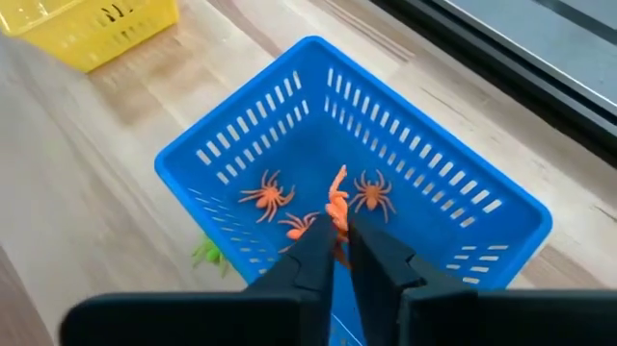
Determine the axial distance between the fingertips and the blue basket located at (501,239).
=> That'd be 32 millimetres.
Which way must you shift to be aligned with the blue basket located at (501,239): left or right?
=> Right, I think.
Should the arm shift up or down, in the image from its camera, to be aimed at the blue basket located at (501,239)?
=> Should be down.
